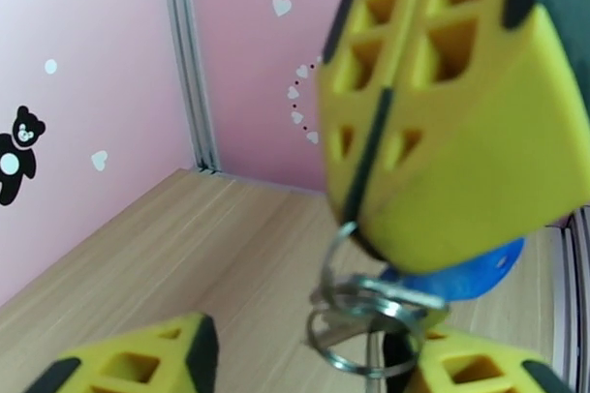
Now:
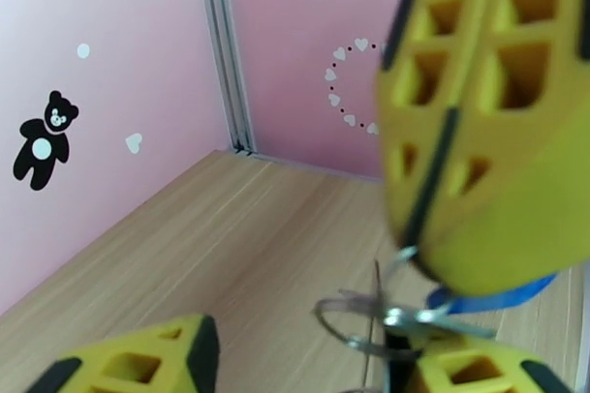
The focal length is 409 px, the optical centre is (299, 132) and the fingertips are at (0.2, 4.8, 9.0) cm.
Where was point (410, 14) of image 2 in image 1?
[350, 10]
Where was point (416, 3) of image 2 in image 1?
[355, 0]
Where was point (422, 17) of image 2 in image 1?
[361, 12]
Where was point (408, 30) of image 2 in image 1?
[347, 25]
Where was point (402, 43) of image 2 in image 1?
[342, 37]
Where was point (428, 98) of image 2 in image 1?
[365, 83]
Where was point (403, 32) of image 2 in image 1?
[343, 27]
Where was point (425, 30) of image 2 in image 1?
[363, 23]
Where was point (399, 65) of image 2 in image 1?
[339, 57]
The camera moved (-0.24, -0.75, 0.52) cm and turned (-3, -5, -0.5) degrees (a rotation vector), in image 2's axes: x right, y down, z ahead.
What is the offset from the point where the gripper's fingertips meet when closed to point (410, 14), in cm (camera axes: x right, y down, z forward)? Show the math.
Same point in image 1: (350, 10)
Lens distortion: small
Without the rotation = (350, 10) rotated by (3, 5, 0.5) degrees = (389, -15)
Parallax in y = -15 - 14 = -29 px
Pixels from centre = -15 - 132 = -147 px
Depth = (focal length * move down - pixels from centre * move ahead) / parallax = (409 * (-0.75) - (-147) * 0.52) / (-29) = (-306.75 - (-76.44)) / (-29) = -230.31 / (-29) = 7.9 cm
Right of the camera ~ 2.3 cm
Down from the camera ~ -2.5 cm
Offset = (right, down, depth) - fingertips = (2.3, -2.5, 7.9) - (0.2, 4.8, 9.0) = (2.1, -7.3, -1.1) cm
Is that point where the fingertips would close? no
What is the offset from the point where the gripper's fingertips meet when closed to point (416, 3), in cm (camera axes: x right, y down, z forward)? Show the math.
Same point in image 1: (355, 0)
Lens distortion: small
Without the rotation = (355, 0) rotated by (3, 5, 0.5) degrees = (395, -26)
Parallax in y = -26 - 3 = -29 px
Pixels from centre = -26 - 132 = -158 px
Depth = (focal length * move down - pixels from centre * move ahead) / parallax = (409 * (-0.75) - (-158) * 0.52) / (-29) = (-306.75 - (-82.16)) / (-29) = -224.59 / (-29) = 7.7 cm
Right of the camera ~ 2.4 cm
Down from the camera ~ -2.6 cm
Offset = (right, down, depth) - fingertips = (2.4, -2.6, 7.7) - (0.2, 4.8, 9.0) = (2.2, -7.4, -1.3) cm
Is that point where the fingertips would close? no
